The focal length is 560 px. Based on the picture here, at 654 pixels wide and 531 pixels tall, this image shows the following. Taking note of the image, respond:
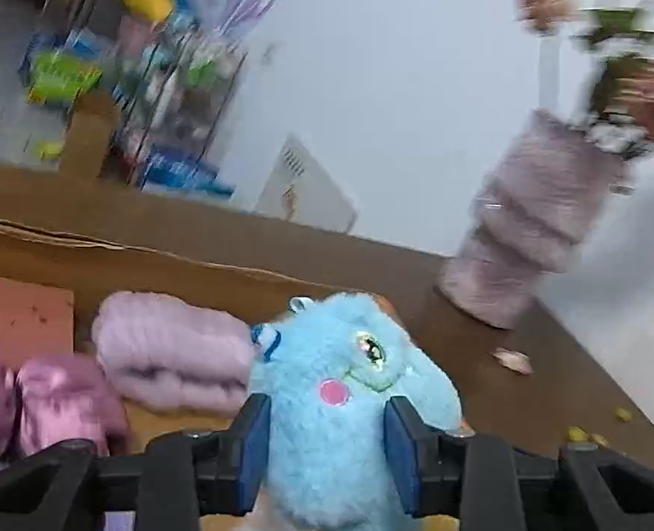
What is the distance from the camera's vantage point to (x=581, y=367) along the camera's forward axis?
2.137ft

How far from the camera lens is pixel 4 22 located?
3.169 meters

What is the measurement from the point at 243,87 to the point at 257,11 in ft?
1.028

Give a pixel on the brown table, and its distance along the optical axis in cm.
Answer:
(583, 372), 64.6 cm

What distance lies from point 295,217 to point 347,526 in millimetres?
1293

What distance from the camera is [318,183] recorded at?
135.5 cm

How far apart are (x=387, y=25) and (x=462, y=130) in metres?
0.412

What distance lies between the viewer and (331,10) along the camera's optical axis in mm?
1474

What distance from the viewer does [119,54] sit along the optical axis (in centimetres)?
237.2

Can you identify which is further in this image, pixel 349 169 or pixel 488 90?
pixel 349 169

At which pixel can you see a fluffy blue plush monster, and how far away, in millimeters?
(343,409), 147 millimeters

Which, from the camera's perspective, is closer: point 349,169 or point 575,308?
point 575,308

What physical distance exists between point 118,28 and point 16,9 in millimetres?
1843

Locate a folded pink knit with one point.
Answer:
(178,349)

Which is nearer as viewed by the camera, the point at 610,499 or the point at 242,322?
the point at 610,499

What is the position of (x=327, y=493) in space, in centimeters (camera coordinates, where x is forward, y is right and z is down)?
(13.7, 0.0, 5.9)

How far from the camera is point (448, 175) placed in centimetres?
103.3

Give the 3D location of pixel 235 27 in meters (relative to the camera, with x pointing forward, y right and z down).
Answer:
(2.049, -0.361, -0.936)

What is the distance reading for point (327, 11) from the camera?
1.492m

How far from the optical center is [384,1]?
1274 mm
